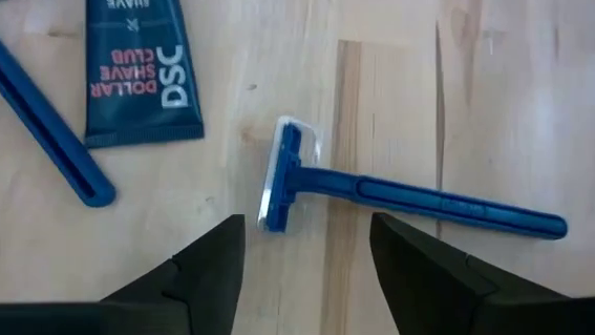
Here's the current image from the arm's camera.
In this photo, of the spot at (28, 224) and the spot at (381, 63), the more distant one is the spot at (381, 63).
Looking through the camera, the spot at (328, 256) is about 0.129m away.
The z-distance from the camera to the blue razor at (409, 197) is 0.129m.
The dark tube at (143, 78) appears at a camera distance of 0.129m.
Along the camera's viewing axis, the spot at (340, 120) is 0.141m out.
